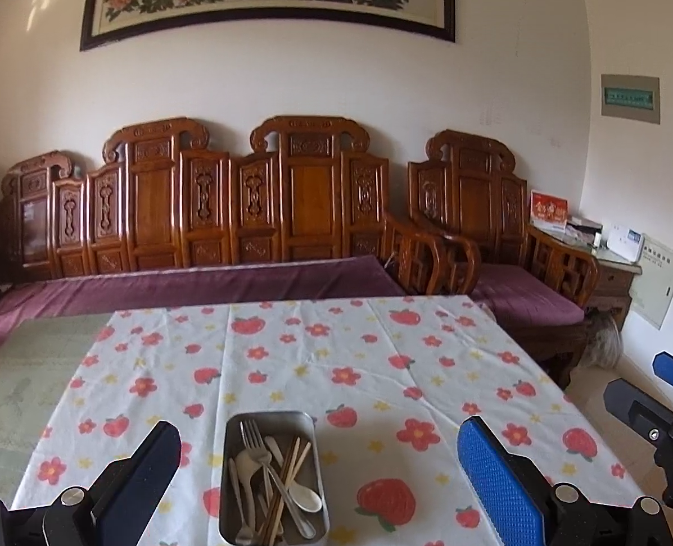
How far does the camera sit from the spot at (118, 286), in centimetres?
121.4 cm
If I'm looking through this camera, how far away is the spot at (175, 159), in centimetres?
135.4 cm
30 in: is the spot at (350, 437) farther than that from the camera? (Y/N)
N
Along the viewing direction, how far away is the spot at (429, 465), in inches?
17.0 in
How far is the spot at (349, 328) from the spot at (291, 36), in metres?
1.347 m
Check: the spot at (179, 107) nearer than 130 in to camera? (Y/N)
Y
